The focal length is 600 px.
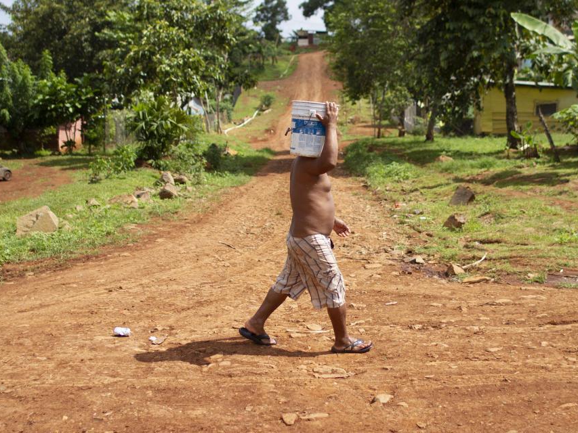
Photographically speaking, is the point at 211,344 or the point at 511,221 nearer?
the point at 211,344

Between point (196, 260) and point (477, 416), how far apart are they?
5.02m

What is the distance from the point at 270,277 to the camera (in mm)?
7076

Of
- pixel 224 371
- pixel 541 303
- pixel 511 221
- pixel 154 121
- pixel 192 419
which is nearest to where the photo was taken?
pixel 192 419

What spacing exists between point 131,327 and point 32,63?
98.6 feet

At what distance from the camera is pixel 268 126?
38.6 meters

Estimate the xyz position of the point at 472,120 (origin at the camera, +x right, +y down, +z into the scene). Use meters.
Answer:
(9.38, -4.90, 30.53)

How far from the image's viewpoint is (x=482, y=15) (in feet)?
54.5

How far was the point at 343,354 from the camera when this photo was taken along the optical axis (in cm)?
446

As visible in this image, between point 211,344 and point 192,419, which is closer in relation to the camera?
point 192,419

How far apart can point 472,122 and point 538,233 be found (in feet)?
77.8

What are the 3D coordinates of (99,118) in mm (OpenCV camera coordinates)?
(-6982, -3643, 22353)

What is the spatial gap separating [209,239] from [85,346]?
4.58 m

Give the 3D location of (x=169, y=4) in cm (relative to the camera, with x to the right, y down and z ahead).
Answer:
(-380, -673, 1912)

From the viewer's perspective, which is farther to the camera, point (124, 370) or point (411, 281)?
point (411, 281)

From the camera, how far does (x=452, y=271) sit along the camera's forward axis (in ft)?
22.7

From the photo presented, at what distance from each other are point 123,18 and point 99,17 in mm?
11674

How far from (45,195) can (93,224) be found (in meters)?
3.92

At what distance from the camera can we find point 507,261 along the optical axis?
715 centimetres

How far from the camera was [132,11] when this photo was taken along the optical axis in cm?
2632

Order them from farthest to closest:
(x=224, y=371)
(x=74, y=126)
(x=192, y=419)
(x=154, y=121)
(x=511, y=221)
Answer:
(x=74, y=126), (x=154, y=121), (x=511, y=221), (x=224, y=371), (x=192, y=419)

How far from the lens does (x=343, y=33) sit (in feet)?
88.5

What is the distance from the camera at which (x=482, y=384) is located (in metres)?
3.77
